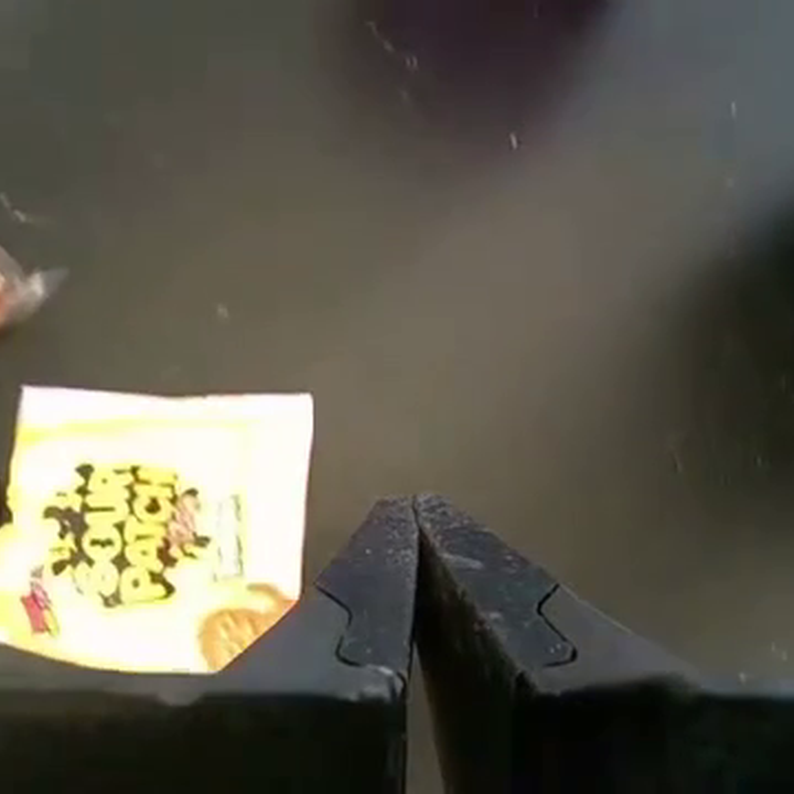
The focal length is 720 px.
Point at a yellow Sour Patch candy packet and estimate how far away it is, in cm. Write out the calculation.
Location: (140, 572)
Edge pixels: (11, 517), (303, 539)
Apparent span = √((303 − 11)² + (539 − 517)²) = 293 px
Actual span ≈ 7.6 cm
Depth = focal length × actual span / apparent span = 720 × 7.6 / 293 = 18.7 cm
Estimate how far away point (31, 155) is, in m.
0.226
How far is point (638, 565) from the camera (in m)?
0.209
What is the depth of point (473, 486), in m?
0.211
